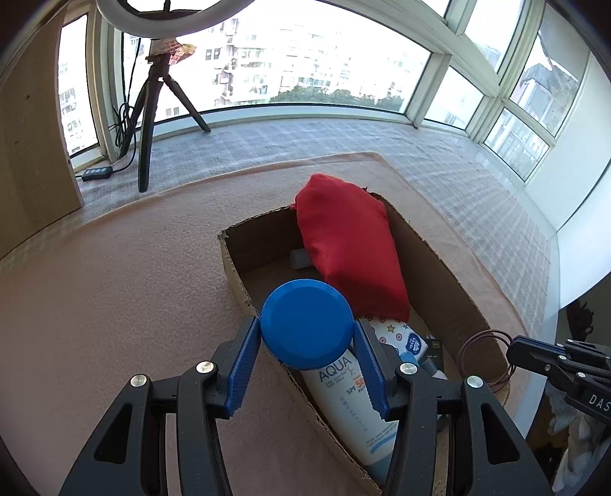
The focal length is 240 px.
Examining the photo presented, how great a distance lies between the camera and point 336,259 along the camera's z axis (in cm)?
14.5

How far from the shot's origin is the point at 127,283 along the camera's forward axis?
18.4cm

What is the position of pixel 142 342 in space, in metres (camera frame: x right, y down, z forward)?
(-0.142, 0.071, 0.159)

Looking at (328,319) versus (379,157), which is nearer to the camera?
(328,319)

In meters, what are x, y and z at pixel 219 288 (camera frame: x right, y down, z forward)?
(-0.081, 0.026, 0.206)

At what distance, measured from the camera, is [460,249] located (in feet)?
1.053

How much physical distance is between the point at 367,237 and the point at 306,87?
0.499m

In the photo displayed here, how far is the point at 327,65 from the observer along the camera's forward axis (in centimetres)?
43.0

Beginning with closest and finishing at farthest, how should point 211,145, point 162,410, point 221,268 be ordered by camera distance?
point 162,410 < point 221,268 < point 211,145

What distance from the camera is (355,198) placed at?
0.590 ft

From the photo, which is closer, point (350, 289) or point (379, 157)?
point (350, 289)

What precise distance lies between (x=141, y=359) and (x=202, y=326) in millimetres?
65

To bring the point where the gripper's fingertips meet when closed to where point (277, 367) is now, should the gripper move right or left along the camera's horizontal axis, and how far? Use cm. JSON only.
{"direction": "left", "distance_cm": 2.3}

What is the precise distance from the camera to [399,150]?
0.498 m

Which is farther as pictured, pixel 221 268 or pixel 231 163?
pixel 231 163

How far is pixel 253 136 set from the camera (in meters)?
0.386

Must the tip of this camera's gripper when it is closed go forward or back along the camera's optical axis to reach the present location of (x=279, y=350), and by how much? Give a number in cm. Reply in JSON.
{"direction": "back", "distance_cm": 2.3}

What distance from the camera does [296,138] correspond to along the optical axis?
1.350 feet

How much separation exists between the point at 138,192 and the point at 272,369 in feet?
0.929

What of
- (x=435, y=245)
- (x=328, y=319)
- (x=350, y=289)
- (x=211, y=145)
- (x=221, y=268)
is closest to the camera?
(x=328, y=319)

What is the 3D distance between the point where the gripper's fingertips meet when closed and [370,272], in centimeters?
5.6

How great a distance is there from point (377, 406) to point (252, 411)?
12.4 centimetres

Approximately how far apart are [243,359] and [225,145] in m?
0.373

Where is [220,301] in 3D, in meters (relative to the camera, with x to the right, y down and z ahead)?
(-0.077, 0.037, 0.199)

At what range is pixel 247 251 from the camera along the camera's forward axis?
7.73 inches

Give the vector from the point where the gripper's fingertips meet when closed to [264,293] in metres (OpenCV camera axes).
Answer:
(-0.038, -0.005, 0.078)

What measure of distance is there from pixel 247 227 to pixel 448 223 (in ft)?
1.121
